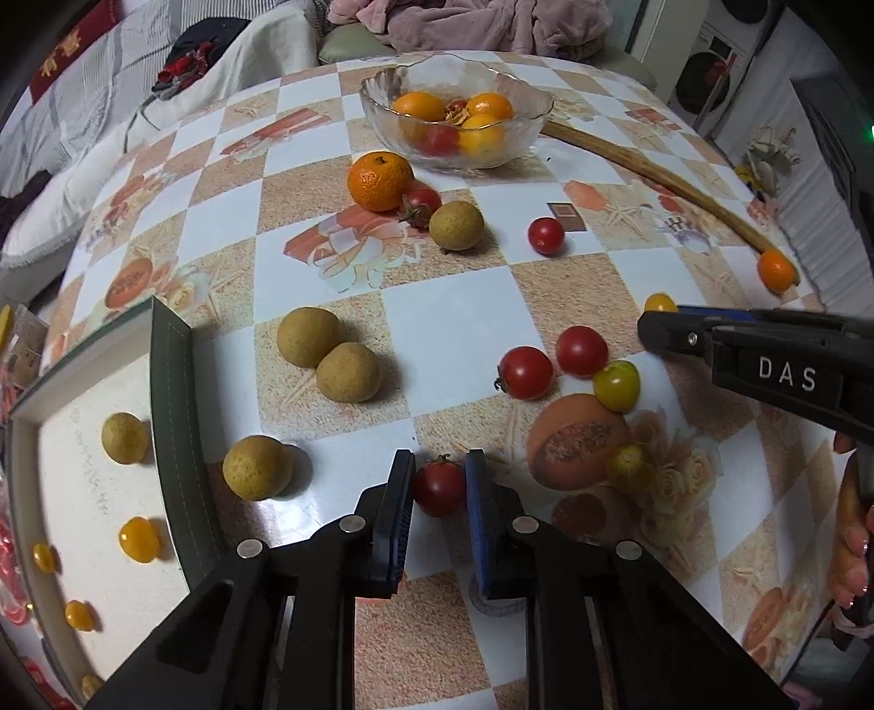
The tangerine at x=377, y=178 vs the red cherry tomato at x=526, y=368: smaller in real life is the red cherry tomato.
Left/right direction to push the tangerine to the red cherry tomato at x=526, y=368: right.
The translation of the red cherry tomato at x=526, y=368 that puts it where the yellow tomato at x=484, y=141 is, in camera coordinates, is 0.3 inches left, 5.0 inches up and 1.1 inches forward.
